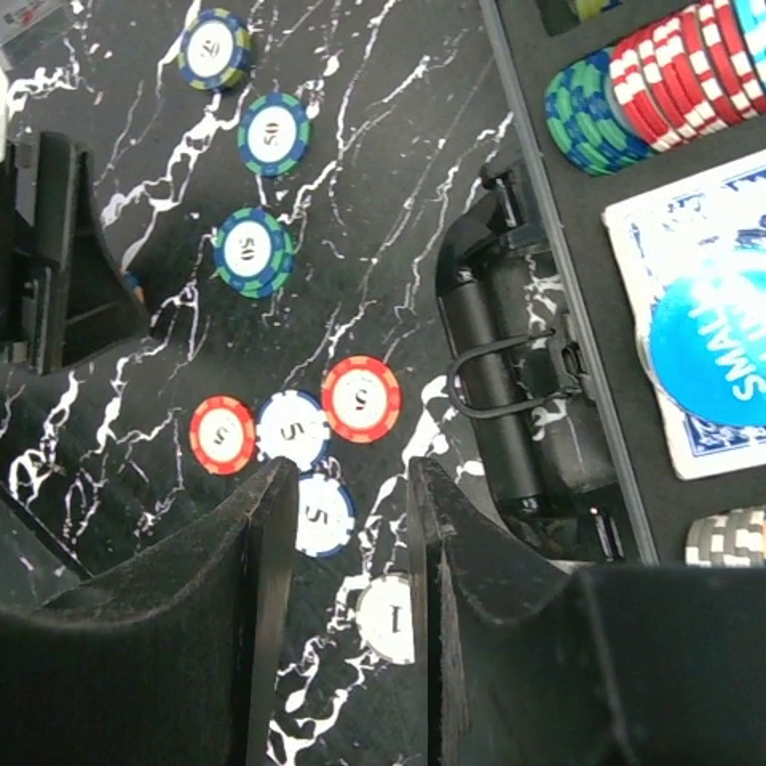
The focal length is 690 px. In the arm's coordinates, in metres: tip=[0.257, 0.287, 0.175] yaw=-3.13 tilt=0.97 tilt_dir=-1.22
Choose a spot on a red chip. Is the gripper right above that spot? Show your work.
Red chip: at (361, 391)
Where the gripper would land: (508, 440)
Gap right in the picture ≈ -0.074 m
Gap up in the picture ≈ 0.020 m
Picture right, in the arm's axes = (cos(yaw), sin(yaw)) = (cos(-3.13), sin(-3.13)) = (-1.000, -0.012)
Picture up, in the arm's axes = (-sin(yaw), cos(yaw)) = (0.012, -1.000)
Move = gap right * picture right + gap up * picture up = -0.074 * (-1.000, -0.012) + 0.020 * (0.012, -1.000) = (0.074, -0.019) m
Target = tip + move = (0.257, 0.287) + (0.074, -0.019) = (0.331, 0.268) m
Length of the move = sqrt(0.074^2 + (-0.019)^2) = 0.076 m
Lined up (within 0.02 m)? 0.076 >= 0.02, so no
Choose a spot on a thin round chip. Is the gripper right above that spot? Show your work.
Thin round chip: at (221, 423)
Where the gripper would land: (508, 440)
Gap right in the picture ≈ -0.153 m
Gap up in the picture ≈ 0.005 m
Picture right, in the arm's axes = (cos(yaw), sin(yaw)) = (cos(-3.13), sin(-3.13)) = (-1.000, -0.012)
Picture up, in the arm's axes = (-sin(yaw), cos(yaw)) = (0.012, -1.000)
Move = gap right * picture right + gap up * picture up = -0.153 * (-1.000, -0.012) + 0.005 * (0.012, -1.000) = (0.153, -0.003) m
Target = tip + move = (0.257, 0.287) + (0.153, -0.003) = (0.410, 0.284) m
Length of the move = sqrt(0.153^2 + (-0.003)^2) = 0.153 m
Lined up (within 0.02 m)? 0.153 >= 0.02, so no
